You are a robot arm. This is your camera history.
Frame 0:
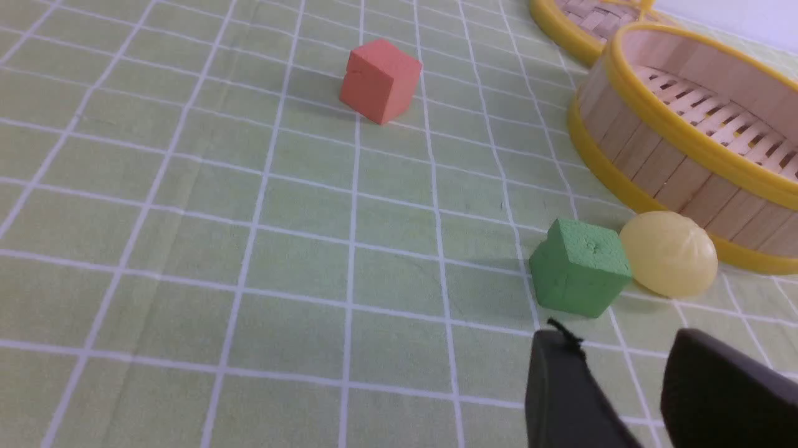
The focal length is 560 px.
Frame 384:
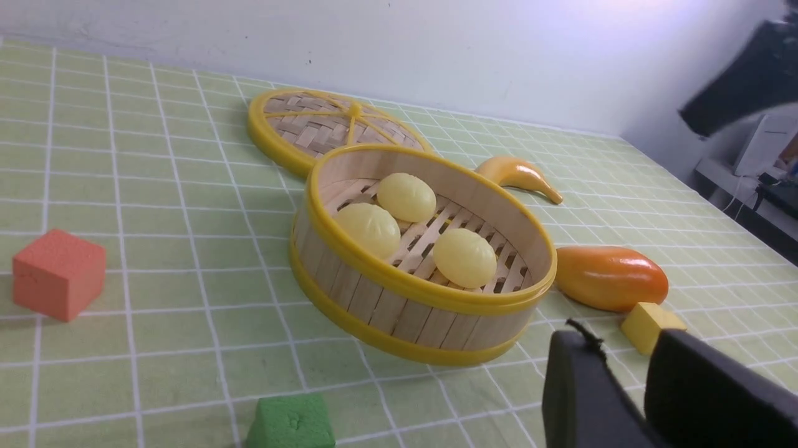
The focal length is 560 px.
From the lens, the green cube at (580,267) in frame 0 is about 26.6 cm away.
